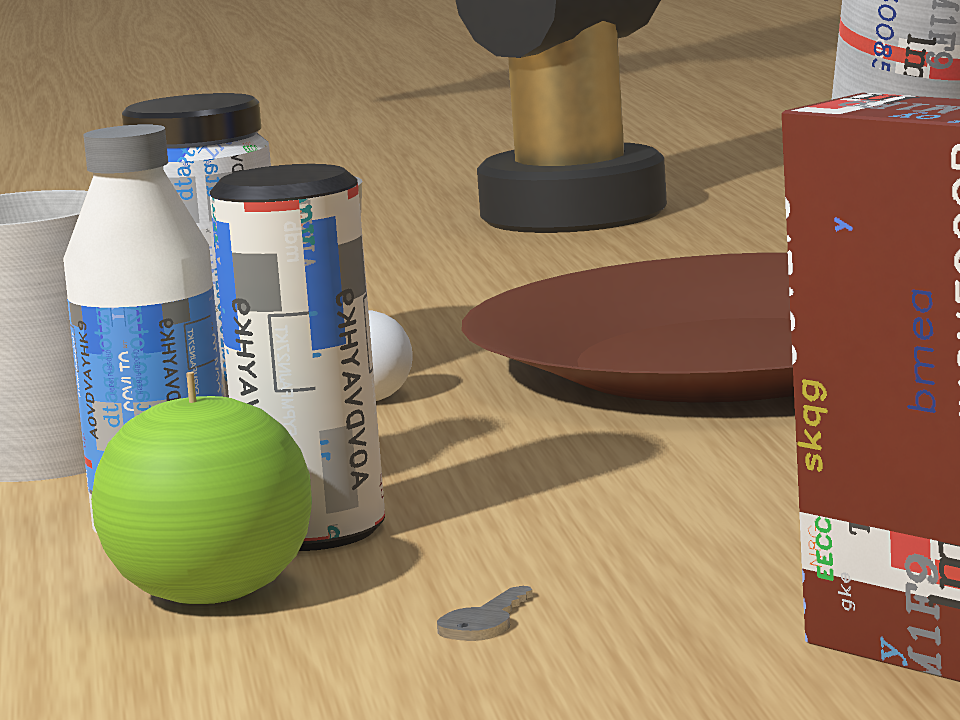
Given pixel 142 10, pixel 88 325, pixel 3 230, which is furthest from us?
pixel 142 10

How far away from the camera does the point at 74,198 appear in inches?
45.34

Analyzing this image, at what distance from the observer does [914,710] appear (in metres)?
0.79

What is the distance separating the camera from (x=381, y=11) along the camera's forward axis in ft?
9.06

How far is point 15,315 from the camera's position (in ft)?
3.58

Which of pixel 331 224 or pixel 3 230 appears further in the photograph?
pixel 3 230

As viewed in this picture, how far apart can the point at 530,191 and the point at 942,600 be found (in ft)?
2.48

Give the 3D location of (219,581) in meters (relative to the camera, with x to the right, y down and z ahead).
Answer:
(-0.087, 0.074, 0.912)

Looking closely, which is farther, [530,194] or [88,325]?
[530,194]

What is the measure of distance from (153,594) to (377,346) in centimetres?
27.1

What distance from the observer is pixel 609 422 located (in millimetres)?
1133

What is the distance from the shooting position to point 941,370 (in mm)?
793

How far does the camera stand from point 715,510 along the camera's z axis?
100.1cm

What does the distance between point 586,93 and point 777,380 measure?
458 mm

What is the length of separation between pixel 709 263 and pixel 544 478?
0.964 ft

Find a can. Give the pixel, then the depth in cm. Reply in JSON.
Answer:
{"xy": [304, 331], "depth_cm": 96.5}

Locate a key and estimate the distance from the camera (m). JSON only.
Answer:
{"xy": [483, 617], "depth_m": 0.891}

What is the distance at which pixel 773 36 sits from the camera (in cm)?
234.1

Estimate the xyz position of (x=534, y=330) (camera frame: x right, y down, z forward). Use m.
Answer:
(0.025, -0.013, 1.250)
